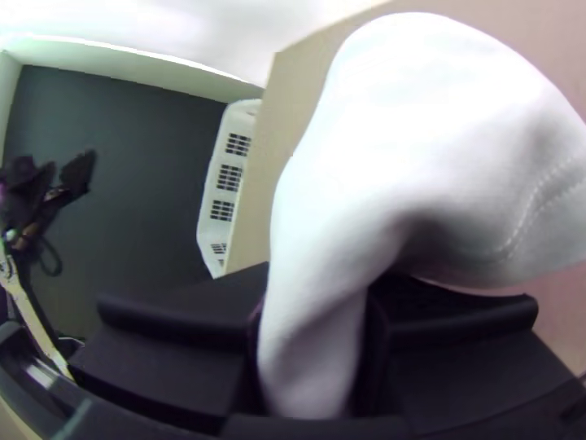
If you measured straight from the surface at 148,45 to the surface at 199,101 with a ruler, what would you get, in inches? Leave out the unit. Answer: 27.3
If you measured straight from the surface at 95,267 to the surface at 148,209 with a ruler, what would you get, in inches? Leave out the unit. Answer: 18.7
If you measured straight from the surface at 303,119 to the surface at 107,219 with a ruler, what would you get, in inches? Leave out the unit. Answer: 51.8
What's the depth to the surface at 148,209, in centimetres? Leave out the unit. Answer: 138.6
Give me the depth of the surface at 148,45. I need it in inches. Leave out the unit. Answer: 29.1
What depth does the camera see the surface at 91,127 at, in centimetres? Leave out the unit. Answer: 114.2
